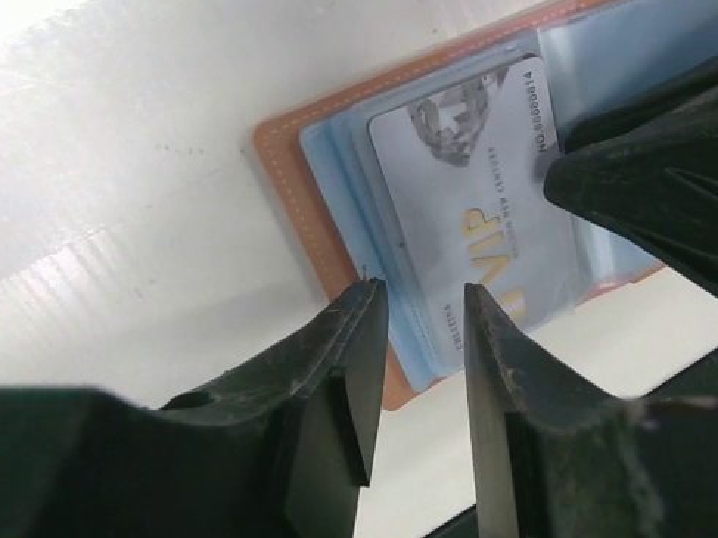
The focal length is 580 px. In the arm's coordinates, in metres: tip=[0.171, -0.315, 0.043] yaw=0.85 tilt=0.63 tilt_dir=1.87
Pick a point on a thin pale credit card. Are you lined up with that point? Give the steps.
Thin pale credit card: at (466, 154)
Spot straight below the gripper: (396, 247)
Gap right in the image ≈ 0.021 m
Gap up in the image ≈ 0.026 m
Image right, in the arm's axes = (cos(yaw), sin(yaw)) = (cos(0.85), sin(0.85)) = (0.660, 0.751)
Image up, in the arm's axes = (-sin(yaw), cos(yaw)) = (-0.751, 0.660)
Move = gap right × image right + gap up × image up = 0.021 × (0.660, 0.751) + 0.026 × (-0.751, 0.660) = (-0.006, 0.033) m
New position = tip + move = (0.171, -0.315) + (-0.006, 0.033) = (0.165, -0.282) m
Length of the move = √((-0.006)² + 0.033²) = 0.034 m
Lined up (within 0.02 m)? 0.034 ≥ 0.02, so no
